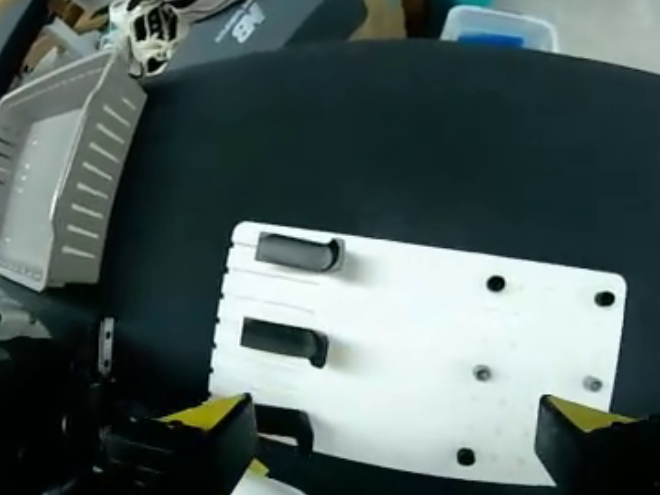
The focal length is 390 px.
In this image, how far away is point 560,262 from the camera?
236 mm

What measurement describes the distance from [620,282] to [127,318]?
42.0 centimetres

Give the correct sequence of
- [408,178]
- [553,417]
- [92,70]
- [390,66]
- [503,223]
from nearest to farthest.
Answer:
[553,417] < [503,223] < [408,178] < [390,66] < [92,70]

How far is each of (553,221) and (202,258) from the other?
0.280 m

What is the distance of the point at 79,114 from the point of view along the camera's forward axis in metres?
0.426

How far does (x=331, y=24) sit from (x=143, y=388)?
572 millimetres

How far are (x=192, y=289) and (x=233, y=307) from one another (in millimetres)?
50

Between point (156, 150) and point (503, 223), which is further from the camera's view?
point (156, 150)

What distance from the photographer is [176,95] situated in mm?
372

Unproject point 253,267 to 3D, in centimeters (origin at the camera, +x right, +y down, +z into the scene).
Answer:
(-5.9, 1.5, 29.2)

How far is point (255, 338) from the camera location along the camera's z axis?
252mm

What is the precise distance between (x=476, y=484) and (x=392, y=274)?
0.166 meters

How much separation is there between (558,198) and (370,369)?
0.606 ft

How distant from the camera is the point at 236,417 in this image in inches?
3.54

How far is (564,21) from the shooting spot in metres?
1.008

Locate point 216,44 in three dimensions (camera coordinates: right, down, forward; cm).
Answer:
(-19.3, -32.1, 54.1)

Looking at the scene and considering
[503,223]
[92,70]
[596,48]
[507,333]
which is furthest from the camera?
[596,48]

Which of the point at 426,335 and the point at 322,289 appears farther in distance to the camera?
the point at 322,289

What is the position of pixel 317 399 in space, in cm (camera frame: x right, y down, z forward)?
(-1.2, 10.7, 26.0)

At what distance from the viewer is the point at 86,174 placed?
12.61 inches

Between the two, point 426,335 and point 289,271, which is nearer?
point 426,335

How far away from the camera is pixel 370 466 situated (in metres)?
0.247

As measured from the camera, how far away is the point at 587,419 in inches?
2.92
